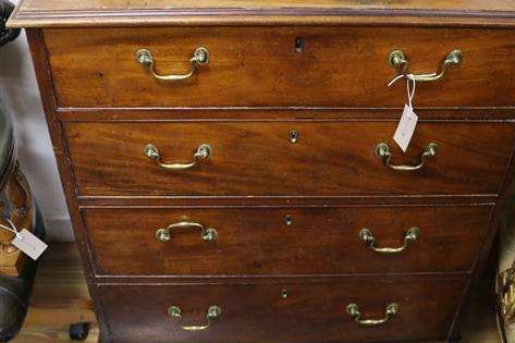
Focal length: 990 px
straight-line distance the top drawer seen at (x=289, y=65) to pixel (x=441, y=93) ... 0.24 meters
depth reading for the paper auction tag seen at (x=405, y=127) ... 1.56 meters
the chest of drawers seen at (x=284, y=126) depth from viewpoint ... 1.58 meters
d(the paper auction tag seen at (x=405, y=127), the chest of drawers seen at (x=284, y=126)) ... 0.19 meters
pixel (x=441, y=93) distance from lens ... 1.55 meters
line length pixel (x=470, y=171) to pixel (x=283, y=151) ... 0.32 meters
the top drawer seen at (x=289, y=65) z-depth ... 1.51 meters
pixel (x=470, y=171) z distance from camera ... 1.66 meters
